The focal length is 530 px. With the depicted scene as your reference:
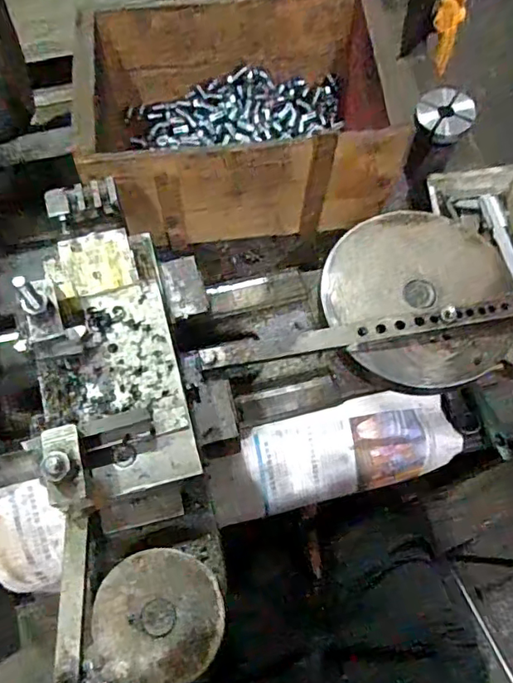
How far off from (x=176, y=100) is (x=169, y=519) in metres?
0.590

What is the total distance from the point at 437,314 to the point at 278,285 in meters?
0.160

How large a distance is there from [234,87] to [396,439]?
0.511 metres

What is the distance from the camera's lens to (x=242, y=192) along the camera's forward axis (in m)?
0.634

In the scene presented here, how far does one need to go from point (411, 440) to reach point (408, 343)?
14.0 centimetres

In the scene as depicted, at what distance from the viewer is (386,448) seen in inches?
23.17

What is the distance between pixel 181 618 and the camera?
1.234 ft

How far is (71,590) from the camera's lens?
37.9cm

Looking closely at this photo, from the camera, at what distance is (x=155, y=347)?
17.36 inches

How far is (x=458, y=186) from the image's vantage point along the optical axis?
732 millimetres

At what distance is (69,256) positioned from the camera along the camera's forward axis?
524 mm

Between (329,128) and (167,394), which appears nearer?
(167,394)

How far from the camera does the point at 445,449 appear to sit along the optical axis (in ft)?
1.978

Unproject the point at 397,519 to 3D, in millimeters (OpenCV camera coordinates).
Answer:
(168, 214, 617)

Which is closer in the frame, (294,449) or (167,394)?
(167,394)

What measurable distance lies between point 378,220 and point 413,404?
208 mm

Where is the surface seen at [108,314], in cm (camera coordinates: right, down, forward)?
(-12.5, -2.2, 45.4)

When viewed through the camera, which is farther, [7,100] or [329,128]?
[329,128]

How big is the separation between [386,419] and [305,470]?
0.349 ft

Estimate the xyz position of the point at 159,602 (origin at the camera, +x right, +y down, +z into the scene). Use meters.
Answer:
(-0.073, 0.198, 0.380)

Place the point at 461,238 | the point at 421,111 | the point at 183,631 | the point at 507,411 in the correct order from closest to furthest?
the point at 183,631 < the point at 461,238 < the point at 507,411 < the point at 421,111

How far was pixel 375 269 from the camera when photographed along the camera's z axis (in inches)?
21.24

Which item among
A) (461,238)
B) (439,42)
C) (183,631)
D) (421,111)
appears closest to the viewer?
(183,631)
